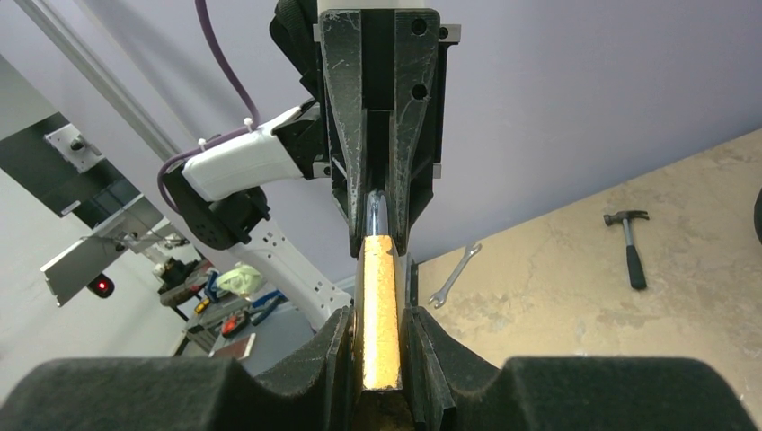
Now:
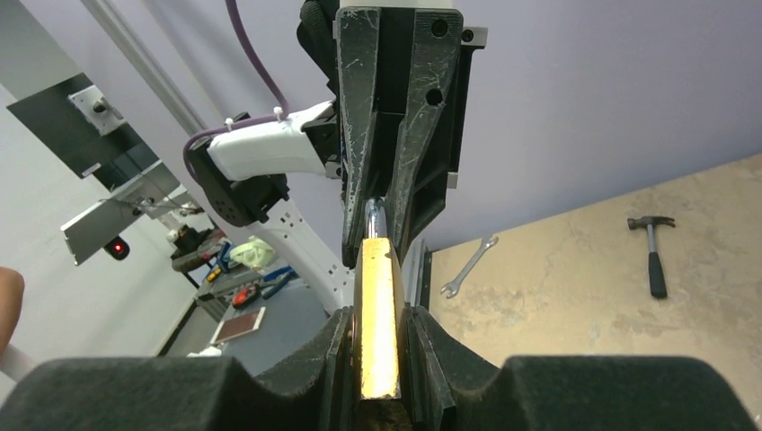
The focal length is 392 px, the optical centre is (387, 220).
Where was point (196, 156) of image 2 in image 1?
[171, 180]
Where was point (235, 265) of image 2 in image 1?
[224, 294]
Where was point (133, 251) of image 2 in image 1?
[118, 288]
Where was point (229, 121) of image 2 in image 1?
[202, 141]
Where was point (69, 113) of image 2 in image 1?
[46, 153]
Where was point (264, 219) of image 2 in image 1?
[246, 240]
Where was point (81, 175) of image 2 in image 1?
[60, 214]
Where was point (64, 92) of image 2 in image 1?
[39, 133]
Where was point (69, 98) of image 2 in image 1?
[45, 138]
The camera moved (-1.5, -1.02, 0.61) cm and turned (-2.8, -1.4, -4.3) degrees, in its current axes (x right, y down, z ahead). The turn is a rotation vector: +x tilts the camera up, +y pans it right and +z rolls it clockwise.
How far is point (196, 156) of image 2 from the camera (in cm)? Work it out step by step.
In image 1: (171, 180)
Lens distortion: small
With the camera's turn undone = (171, 180) rotated by (2.8, 1.4, 4.3) degrees = (186, 146)
Shift in x = 186 - 196 = -10 px
Pixels from centre = 186 - 387 = -201 px
Depth = (focal length * move right - pixels from centre * move ahead) / shift = (392 * (-1.5) - (-201) * 0.61) / (-10) = (-588 - (-122.61)) / (-10) = -465.39 / (-10) = 46.5 cm
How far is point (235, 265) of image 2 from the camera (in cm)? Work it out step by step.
In image 1: (224, 294)
Lens distortion: small
With the camera's turn undone = (224, 294) rotated by (2.8, 1.4, 4.3) degrees = (232, 262)
Shift in x = 232 - 235 = -3 px, too small to triangulate
Depth by eye ≈ 137.1 cm
